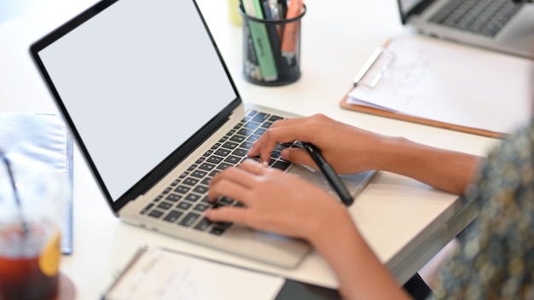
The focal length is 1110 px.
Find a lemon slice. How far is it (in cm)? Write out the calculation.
Pixel: (51, 256)
Edge pixels: (47, 275), (58, 231)
Apparent span = sqrt((58 - 47)^2 + (275 - 231)^2) = 45 px
True span: about 4.7 cm
Depth = focal length * true span / apparent span = 1110 * 4.7 / 45 = 115.9 cm
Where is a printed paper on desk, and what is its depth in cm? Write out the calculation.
Pixel: (452, 84)
Edge pixels: (355, 88), (531, 93)
Apparent span = sqrt((531 - 355)^2 + (93 - 88)^2) = 176 px
True span: about 24.4 cm
Depth = focal length * true span / apparent span = 1110 * 24.4 / 176 = 153.9 cm
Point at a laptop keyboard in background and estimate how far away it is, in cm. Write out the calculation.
Pixel: (205, 169)
Edge pixels: (164, 220), (278, 116)
Apparent span = sqrt((278 - 164)^2 + (220 - 116)^2) = 154 px
True span: about 18.1 cm
Depth = focal length * true span / apparent span = 1110 * 18.1 / 154 = 130.5 cm
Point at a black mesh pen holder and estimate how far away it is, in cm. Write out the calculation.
Pixel: (271, 49)
Edge pixels: (266, 9), (272, 85)
Apparent span = sqrt((272 - 266)^2 + (85 - 9)^2) = 76 px
True span: about 10.5 cm
Depth = focal length * true span / apparent span = 1110 * 10.5 / 76 = 153.4 cm
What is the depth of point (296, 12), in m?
1.519
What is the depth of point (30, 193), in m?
1.159
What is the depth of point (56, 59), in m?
1.208
